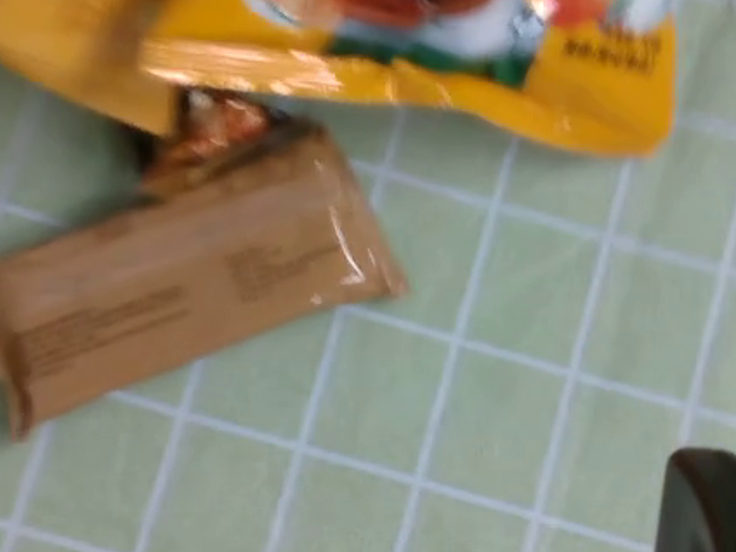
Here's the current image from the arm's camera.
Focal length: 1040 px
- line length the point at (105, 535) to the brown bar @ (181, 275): 86 mm
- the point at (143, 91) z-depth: 315 mm
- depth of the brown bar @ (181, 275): 328 mm
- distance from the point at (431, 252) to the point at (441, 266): 6 mm
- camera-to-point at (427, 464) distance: 344 mm
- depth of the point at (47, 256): 326 mm
